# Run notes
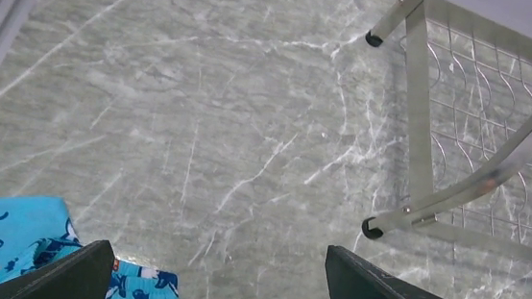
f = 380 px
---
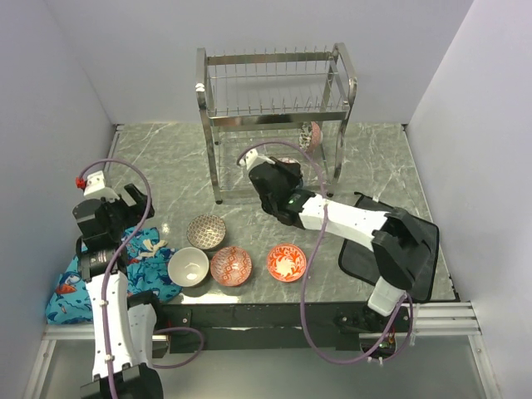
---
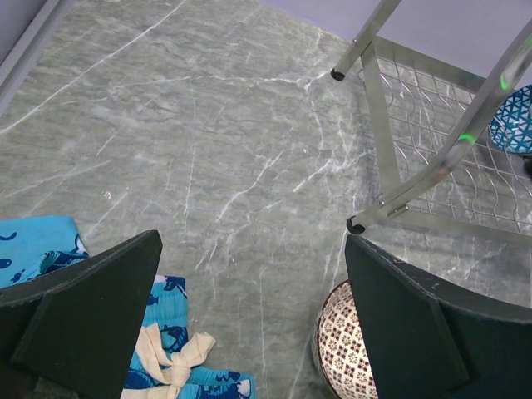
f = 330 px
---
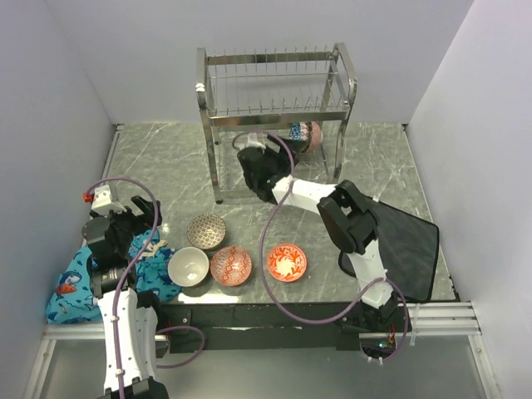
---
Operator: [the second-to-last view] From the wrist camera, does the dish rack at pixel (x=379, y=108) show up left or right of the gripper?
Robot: Right
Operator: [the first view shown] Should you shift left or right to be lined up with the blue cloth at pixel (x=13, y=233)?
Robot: Left
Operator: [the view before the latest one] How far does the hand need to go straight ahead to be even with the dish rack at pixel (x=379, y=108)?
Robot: About 27.6 cm
